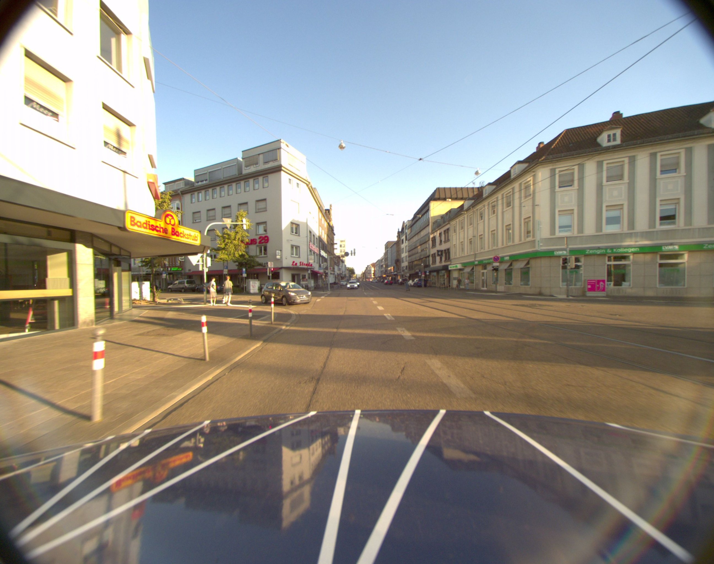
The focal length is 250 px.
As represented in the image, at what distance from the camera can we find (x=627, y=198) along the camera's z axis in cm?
1898

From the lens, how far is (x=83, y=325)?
686 cm

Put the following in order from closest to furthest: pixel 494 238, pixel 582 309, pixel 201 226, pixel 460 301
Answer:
1. pixel 582 309
2. pixel 460 301
3. pixel 494 238
4. pixel 201 226

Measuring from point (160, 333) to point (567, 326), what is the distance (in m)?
12.3

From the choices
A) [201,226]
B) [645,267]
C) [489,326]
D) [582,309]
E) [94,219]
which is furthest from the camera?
[201,226]

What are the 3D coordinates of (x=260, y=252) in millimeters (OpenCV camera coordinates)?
(-13846, -4591, 35385)

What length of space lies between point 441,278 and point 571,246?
89.5 ft

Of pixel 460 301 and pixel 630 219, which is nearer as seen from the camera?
pixel 460 301

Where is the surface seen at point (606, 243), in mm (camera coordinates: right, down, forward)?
(19300, -3252, 19537)

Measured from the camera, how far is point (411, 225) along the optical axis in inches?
2834

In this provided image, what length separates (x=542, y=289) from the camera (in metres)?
21.3

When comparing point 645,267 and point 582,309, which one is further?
point 645,267

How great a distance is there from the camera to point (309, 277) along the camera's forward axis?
37980mm

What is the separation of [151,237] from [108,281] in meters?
3.35

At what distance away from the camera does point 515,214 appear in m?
24.7

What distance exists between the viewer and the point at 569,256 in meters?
18.9

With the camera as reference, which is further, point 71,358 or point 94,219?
point 94,219

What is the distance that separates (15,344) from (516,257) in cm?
2933

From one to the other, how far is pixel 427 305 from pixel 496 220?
20.1 meters

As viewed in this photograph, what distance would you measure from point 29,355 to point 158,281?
48358 mm

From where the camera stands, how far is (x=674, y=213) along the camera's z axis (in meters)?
18.1

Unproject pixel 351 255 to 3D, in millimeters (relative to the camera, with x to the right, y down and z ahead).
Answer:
(-971, -4220, 36649)

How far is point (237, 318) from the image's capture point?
34.1ft
